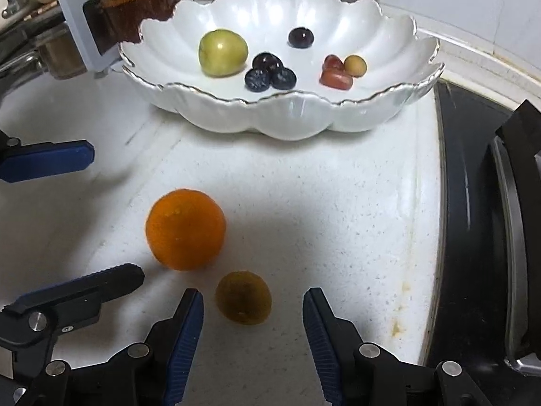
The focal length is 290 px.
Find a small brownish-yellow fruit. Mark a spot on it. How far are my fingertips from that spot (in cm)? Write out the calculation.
Where the fingertips would meet: at (255, 297), depth ≈ 12.9 cm
Small brownish-yellow fruit: at (243, 297), depth ≈ 13.2 cm
Ahead = object depth - fingertip depth = 13.2 - 12.9 = 0.3 cm
Right of the fingertips ≈ -0.6 cm
Down from the fingertips ≈ 0.1 cm
Total distance = sqrt(ahead^2 + right^2 + down^2) = sqrt(0.3^2 + (-0.6)^2 + 0.1^2) = 0.7 cm
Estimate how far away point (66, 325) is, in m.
0.083
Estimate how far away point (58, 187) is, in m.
0.215
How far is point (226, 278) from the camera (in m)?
0.141
